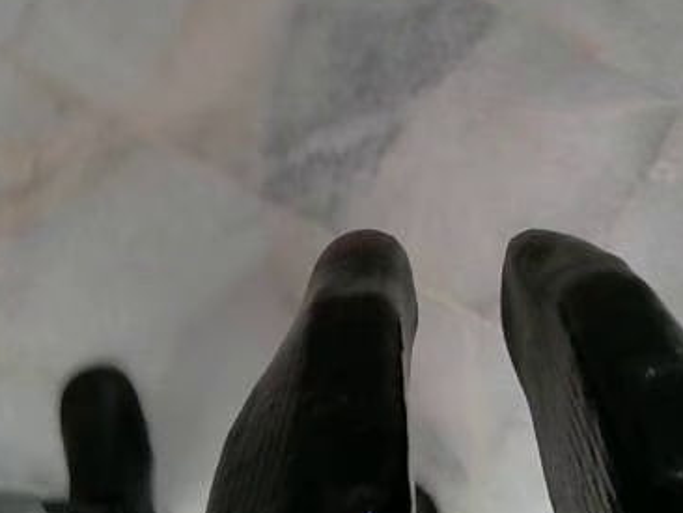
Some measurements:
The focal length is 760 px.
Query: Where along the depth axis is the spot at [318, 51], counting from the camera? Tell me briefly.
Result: The spot at [318, 51] lies at roughly 68 cm from the camera.
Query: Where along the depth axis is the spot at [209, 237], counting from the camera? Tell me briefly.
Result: The spot at [209, 237] lies at roughly 68 cm from the camera.
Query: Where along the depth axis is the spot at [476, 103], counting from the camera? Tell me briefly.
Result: The spot at [476, 103] lies at roughly 66 cm from the camera.
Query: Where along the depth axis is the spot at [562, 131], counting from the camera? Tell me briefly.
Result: The spot at [562, 131] lies at roughly 65 cm from the camera.
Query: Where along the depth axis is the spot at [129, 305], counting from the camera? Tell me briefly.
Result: The spot at [129, 305] lies at roughly 68 cm from the camera.
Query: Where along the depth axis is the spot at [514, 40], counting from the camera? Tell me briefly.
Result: The spot at [514, 40] lies at roughly 66 cm from the camera.
